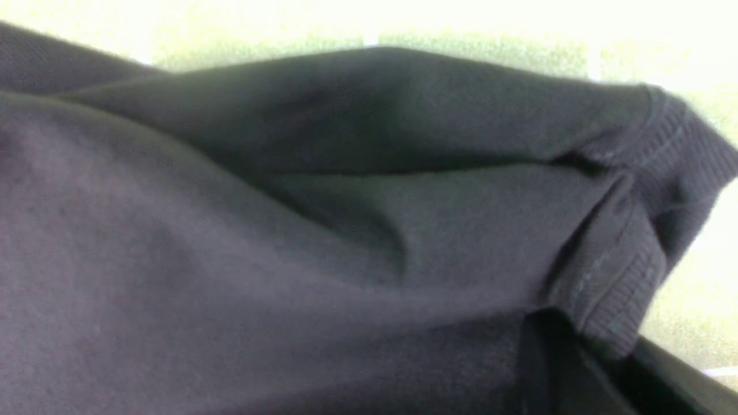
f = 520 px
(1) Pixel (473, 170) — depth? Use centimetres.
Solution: 11.4 centimetres
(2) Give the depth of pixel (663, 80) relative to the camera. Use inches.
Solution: 4.7 inches
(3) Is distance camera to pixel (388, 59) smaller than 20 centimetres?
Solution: yes
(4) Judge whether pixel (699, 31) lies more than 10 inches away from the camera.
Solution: no
